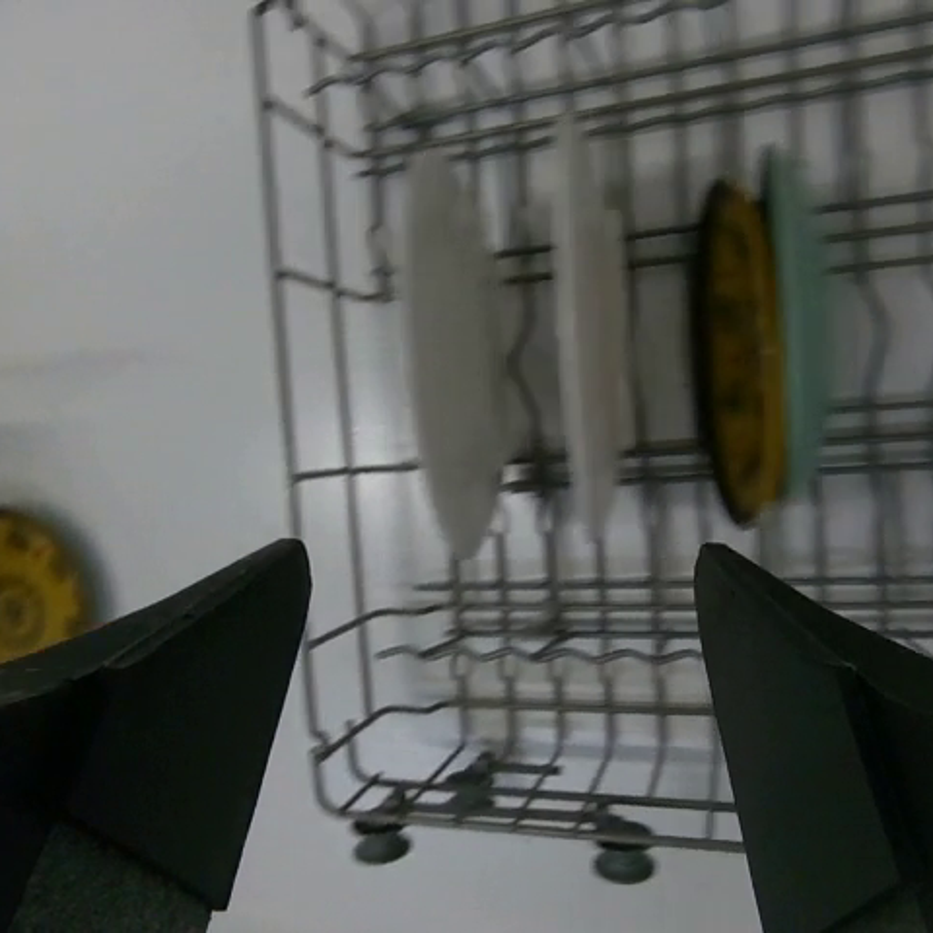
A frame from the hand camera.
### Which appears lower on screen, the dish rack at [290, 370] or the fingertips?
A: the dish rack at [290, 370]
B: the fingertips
B

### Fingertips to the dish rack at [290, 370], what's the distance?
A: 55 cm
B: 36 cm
B

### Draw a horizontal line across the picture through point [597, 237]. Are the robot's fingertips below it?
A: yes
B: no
A

